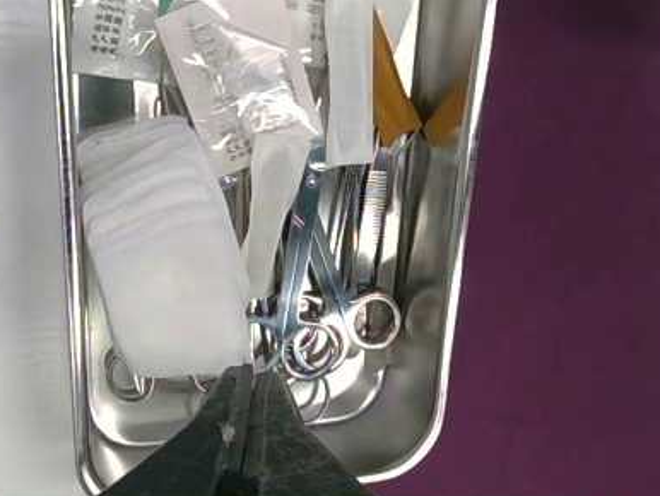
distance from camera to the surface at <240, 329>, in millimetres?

260 mm

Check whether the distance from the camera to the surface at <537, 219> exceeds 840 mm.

nope

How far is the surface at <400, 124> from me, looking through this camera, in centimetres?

29 cm

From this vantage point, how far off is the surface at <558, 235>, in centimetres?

36 cm

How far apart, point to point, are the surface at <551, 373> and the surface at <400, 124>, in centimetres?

18 cm

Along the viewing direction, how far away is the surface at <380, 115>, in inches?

11 in

